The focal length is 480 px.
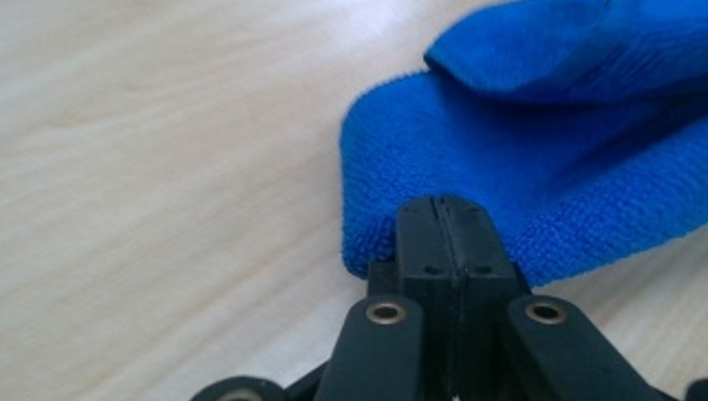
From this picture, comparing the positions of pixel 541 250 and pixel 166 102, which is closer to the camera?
pixel 541 250

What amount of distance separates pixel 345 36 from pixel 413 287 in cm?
15.1

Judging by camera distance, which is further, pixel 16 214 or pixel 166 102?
pixel 166 102

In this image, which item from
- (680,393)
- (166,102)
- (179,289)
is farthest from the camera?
(166,102)

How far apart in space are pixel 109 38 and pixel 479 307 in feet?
0.684

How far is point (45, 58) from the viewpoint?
0.702 feet

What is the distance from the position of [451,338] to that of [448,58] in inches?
3.18

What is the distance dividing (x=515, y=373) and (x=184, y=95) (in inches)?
6.56

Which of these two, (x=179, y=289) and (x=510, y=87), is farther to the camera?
(x=179, y=289)

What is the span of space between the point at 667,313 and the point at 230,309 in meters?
0.125

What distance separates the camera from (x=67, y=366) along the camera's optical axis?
0.140 m

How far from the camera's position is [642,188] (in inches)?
3.67

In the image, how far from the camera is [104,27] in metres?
0.221

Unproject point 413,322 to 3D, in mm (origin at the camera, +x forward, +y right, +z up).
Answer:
(68, 9, -18)

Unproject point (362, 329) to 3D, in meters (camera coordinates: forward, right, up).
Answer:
(0.067, 0.001, -0.018)

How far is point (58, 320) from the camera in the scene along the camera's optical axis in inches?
5.81

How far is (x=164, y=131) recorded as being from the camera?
18.4 cm

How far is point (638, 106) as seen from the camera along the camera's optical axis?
11.2 cm

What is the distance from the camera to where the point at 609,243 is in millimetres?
95

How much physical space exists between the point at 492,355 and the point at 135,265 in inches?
4.74

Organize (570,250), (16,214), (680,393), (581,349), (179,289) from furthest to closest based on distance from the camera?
(16,214), (179,289), (680,393), (570,250), (581,349)

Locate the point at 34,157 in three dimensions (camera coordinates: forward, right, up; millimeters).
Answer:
(184, -117, 16)

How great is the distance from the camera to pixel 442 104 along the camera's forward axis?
5.10 inches
